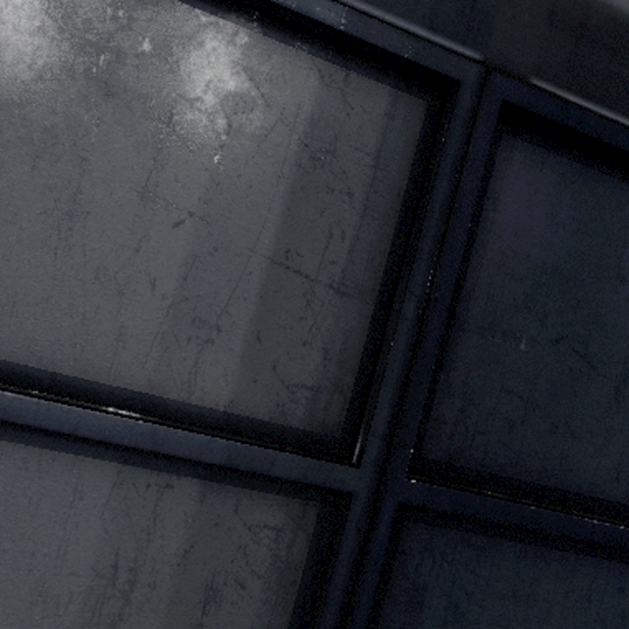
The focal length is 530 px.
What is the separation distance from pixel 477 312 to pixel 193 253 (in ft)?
2.40

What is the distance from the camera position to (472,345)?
137 cm

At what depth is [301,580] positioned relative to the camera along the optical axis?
1.26 metres

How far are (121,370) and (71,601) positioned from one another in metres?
0.51

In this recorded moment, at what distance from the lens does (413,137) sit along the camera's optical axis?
133 centimetres

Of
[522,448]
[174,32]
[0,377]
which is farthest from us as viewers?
[522,448]

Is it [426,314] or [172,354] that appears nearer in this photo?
[172,354]

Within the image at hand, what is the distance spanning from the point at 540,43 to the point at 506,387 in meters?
0.89

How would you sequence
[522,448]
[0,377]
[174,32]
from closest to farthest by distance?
[0,377] < [174,32] < [522,448]

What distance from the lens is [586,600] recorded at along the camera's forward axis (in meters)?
1.45

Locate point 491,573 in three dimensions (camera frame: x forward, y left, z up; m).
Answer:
(1.38, -0.47, -0.69)

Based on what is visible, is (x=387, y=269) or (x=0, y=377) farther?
(x=387, y=269)

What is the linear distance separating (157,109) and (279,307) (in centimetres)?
52

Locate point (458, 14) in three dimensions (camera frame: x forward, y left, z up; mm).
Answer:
(1305, -352, 733)

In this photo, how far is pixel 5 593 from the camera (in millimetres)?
1117

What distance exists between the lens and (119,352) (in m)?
1.17

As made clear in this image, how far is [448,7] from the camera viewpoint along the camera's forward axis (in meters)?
1.30

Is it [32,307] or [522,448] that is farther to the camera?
[522,448]

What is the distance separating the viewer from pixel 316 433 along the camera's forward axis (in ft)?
4.17

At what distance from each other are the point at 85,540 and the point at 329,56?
49.1 inches

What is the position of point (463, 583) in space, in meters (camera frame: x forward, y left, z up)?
(1.36, -0.39, -0.70)

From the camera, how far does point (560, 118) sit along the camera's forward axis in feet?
4.49

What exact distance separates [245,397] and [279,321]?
7.7 inches
